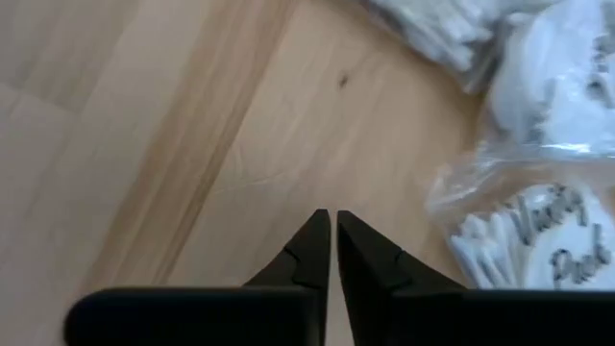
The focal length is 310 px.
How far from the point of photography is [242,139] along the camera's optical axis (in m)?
0.11

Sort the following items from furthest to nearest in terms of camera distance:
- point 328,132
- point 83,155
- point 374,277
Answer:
point 328,132
point 83,155
point 374,277

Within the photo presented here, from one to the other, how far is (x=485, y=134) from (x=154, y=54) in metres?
0.14

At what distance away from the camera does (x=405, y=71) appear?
0.13m

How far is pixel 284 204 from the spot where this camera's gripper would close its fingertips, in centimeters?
2.1

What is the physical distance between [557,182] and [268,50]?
0.14m

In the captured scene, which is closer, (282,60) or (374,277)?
(374,277)

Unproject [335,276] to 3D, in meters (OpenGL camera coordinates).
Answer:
(0.012, -0.042, -0.125)

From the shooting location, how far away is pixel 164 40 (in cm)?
10.4

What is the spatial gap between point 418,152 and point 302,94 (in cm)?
5.7

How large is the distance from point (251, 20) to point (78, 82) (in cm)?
6.0

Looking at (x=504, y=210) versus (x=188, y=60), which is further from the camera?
(x=504, y=210)

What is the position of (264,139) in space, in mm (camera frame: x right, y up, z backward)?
(-15, 11, -115)

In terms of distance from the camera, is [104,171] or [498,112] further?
[498,112]

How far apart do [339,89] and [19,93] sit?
10.4 centimetres

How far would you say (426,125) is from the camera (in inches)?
5.34

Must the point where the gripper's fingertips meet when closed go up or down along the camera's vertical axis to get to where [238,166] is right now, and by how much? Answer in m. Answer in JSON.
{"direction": "up", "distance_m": 0.020}

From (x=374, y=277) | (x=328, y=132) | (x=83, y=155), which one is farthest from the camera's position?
(x=328, y=132)

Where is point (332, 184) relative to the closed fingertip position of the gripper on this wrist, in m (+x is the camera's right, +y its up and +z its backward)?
(0.000, 0.013, -0.014)

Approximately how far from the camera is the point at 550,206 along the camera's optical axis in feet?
0.43

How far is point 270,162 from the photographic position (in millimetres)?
116

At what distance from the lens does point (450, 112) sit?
0.14 meters

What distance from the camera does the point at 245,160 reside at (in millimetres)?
113

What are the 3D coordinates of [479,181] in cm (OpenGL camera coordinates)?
(8.1, -0.5, -14.6)

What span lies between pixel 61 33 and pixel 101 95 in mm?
21

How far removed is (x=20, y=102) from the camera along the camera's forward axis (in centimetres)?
9.3

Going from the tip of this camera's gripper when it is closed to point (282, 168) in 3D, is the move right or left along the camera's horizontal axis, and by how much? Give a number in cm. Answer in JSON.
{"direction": "left", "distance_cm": 1.9}
